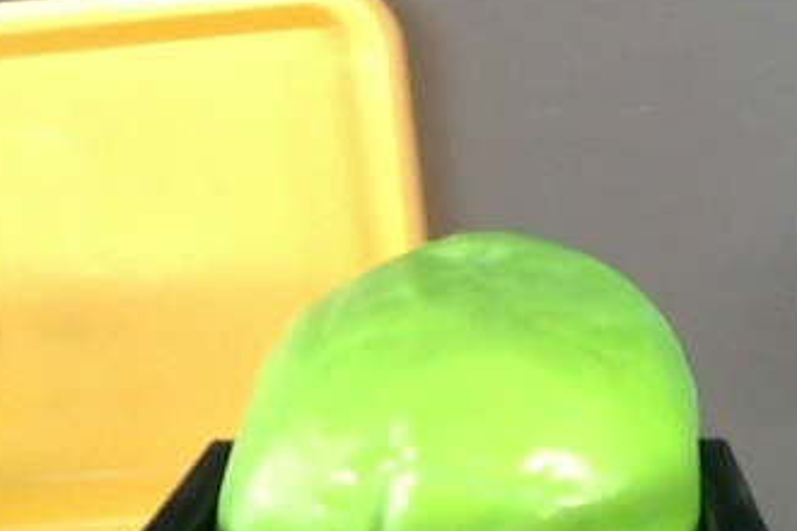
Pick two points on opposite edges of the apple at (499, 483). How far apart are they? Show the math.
Actual span: about 6.8 cm
Opposite edges: (223, 483), (699, 483)
Apparent span = 699 - 223 = 476 px
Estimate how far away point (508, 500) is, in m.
0.121
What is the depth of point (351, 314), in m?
0.142
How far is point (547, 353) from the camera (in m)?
0.133
